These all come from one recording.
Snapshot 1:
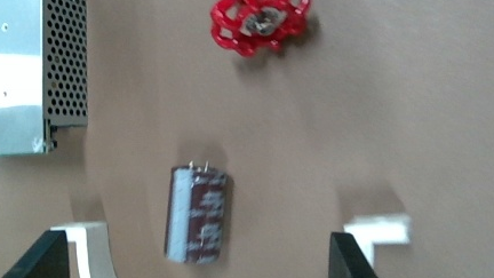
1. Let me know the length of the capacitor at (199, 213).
approx. 50 mm
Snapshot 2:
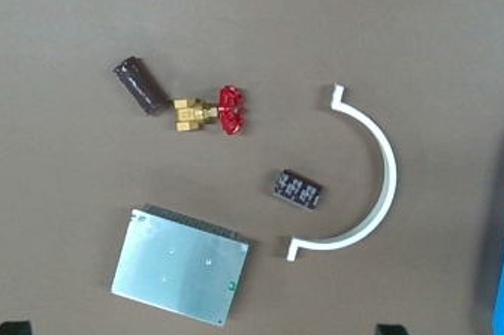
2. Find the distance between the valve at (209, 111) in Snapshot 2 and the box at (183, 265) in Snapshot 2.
approx. 168 mm
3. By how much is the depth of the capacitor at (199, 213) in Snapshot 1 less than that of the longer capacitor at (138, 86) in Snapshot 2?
384 mm
